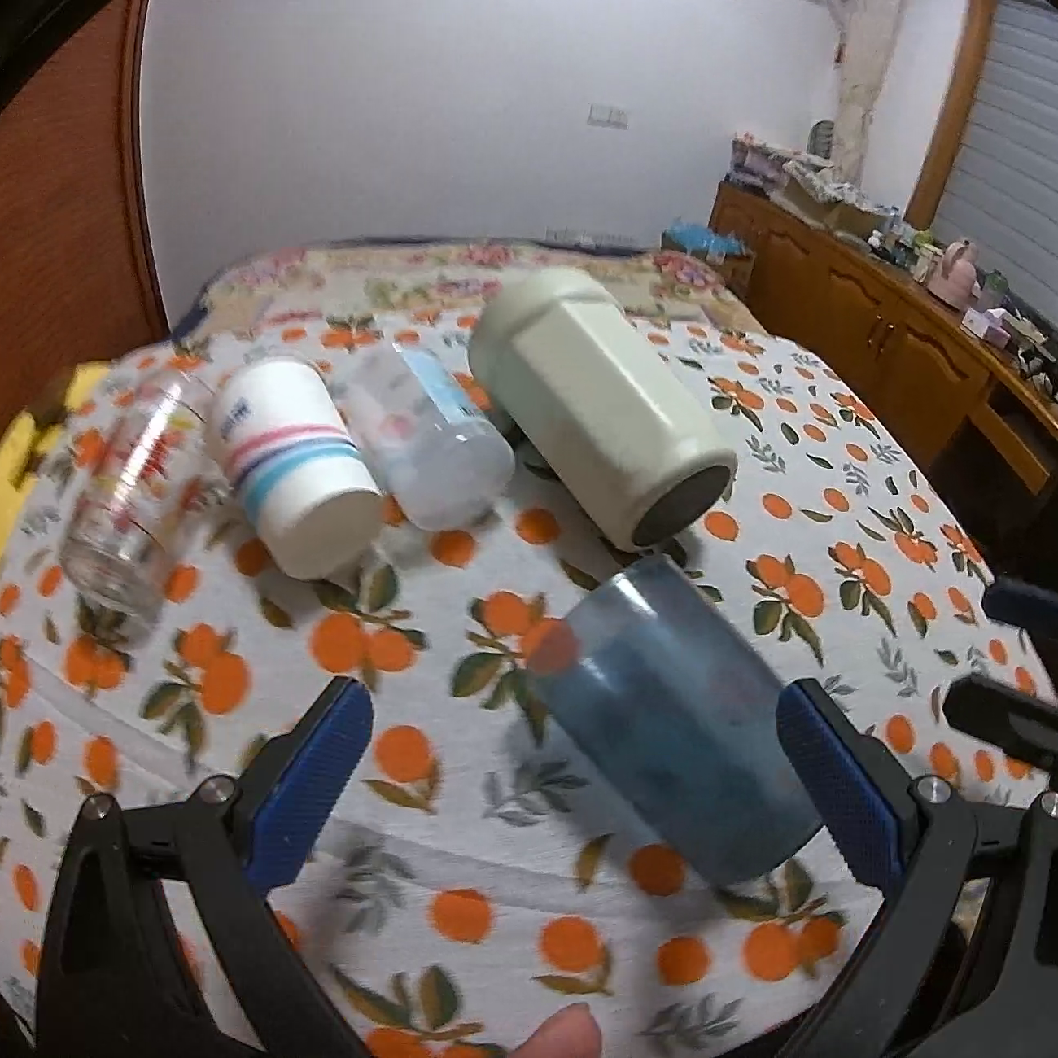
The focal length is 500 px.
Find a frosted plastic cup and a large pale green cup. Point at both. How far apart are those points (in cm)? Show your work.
Frosted plastic cup: pixel (434, 439), depth ≈ 19.6 cm
Large pale green cup: pixel (605, 407), depth ≈ 20.4 cm
Difference across the image ≈ 7.2 cm
Depth difference = 20.4 - 19.6 = 0.8 cm
Straight-line distance = √(difference across the image² + depth difference²) = √(7.2² + 0.8²) = 7.2 cm
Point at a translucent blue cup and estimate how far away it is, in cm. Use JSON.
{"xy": [677, 724], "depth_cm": 12.8}
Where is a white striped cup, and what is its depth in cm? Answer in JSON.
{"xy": [295, 464], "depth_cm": 16.7}
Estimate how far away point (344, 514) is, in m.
0.179
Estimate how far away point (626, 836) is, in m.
0.157
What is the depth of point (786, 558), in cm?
26.2
